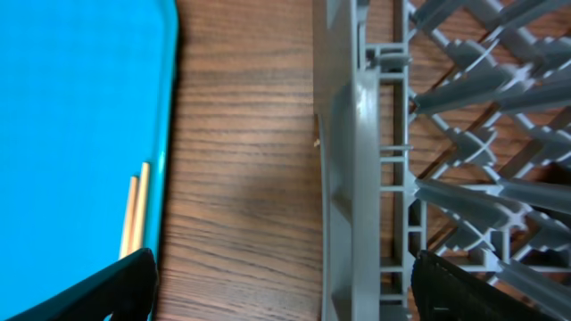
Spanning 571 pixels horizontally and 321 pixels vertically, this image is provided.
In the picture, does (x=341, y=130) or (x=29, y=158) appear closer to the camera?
(x=341, y=130)

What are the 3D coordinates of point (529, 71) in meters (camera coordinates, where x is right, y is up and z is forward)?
(0.162, 0.058, 0.188)

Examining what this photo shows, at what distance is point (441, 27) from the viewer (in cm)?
19.2

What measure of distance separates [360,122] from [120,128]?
0.584ft

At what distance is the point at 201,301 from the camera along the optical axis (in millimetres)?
211

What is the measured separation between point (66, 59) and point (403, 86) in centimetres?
23.5

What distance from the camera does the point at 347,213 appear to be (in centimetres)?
10.9

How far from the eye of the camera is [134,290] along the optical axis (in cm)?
8.2

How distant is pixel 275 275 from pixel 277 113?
0.115 meters

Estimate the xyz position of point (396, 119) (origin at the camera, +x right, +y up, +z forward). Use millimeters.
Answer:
(77, 27, 195)

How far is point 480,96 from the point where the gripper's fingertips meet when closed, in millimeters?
108

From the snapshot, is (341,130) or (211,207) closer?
(341,130)

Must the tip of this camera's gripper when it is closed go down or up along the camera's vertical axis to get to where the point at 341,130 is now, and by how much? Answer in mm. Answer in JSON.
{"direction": "up", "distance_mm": 46}

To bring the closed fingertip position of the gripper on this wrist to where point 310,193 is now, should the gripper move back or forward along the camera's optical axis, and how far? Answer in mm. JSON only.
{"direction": "forward", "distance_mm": 108}

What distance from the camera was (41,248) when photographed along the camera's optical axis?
212 mm

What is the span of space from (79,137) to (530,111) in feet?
0.955

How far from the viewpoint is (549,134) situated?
0.574ft

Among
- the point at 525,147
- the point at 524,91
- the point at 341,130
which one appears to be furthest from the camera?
the point at 525,147

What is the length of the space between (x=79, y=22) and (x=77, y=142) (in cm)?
8.5

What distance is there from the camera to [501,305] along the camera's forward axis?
0.195ft

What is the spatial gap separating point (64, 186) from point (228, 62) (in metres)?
0.150

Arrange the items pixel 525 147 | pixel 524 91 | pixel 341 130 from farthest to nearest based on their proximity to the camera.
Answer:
1. pixel 525 147
2. pixel 524 91
3. pixel 341 130

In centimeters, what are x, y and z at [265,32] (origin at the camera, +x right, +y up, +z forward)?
(-1.2, 8.8, 20.0)

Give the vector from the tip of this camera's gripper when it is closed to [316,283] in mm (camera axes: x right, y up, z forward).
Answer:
(24, -53, 111)

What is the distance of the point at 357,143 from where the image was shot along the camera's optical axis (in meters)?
0.099

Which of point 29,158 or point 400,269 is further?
point 29,158

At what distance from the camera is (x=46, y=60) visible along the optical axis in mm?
207
